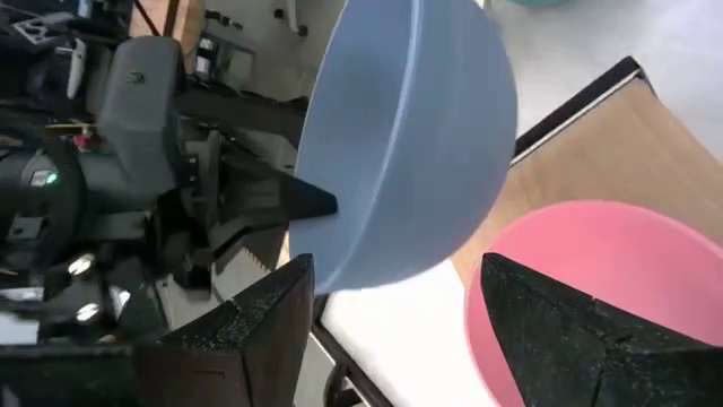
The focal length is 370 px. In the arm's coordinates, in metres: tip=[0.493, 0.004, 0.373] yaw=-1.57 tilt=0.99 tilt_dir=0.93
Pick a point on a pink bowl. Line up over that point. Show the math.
Pink bowl: pixel (624, 253)
Going straight down, the gripper lands at: (626, 271)
Error right in the image ≈ 0.004 m
Error up in the image ≈ 0.010 m
Image right, in the arm's axes = (cos(yaw), sin(yaw)) = (cos(-1.57), sin(-1.57)) = (0.001, -1.000)
Image up, in the arm's axes = (-sin(yaw), cos(yaw)) = (1.000, 0.001)
Move = error right * image right + error up * image up = 0.004 * (0.001, -1.000) + 0.010 * (1.000, 0.001) = (0.010, -0.004) m
Goal = tip + move = (0.493, 0.004) + (0.010, -0.004) = (0.503, 0.000) m
Distance to move = sqrt(0.010^2 + (-0.004)^2) = 0.011 m
Lined up before the move (within 0.02 m)? 0.011 < 0.02, so yes
